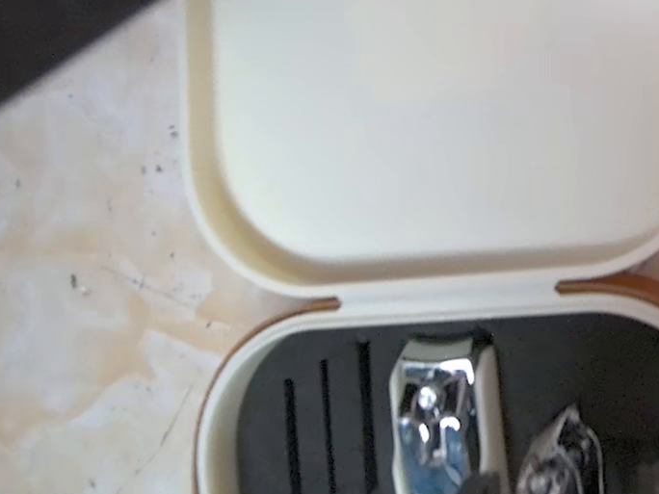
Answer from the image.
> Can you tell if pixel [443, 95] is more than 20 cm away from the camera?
no
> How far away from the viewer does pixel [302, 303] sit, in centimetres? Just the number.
15.1
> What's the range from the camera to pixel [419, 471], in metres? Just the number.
0.124
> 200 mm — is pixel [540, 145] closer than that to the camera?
yes
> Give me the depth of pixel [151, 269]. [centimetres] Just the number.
16.9
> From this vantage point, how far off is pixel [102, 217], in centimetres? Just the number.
17.4
